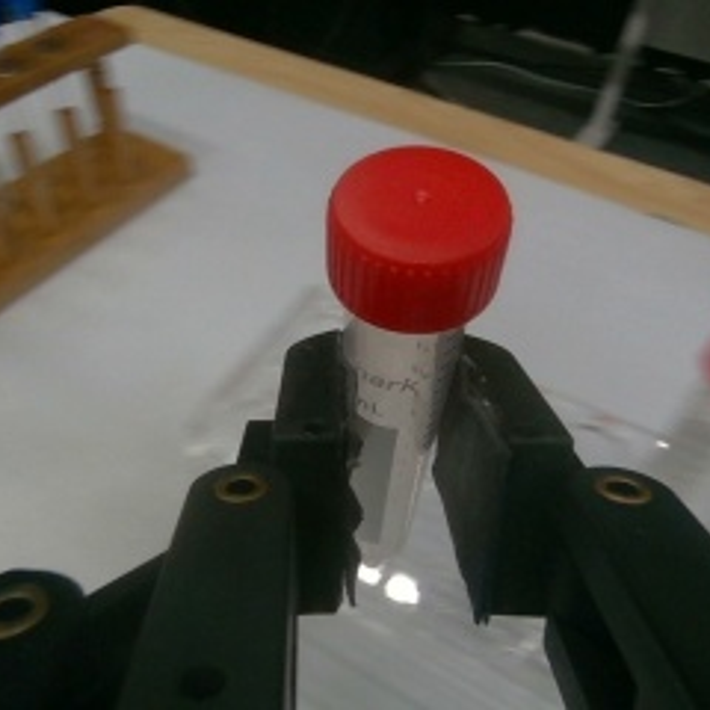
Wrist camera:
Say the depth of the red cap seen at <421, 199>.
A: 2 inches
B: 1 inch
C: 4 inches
A
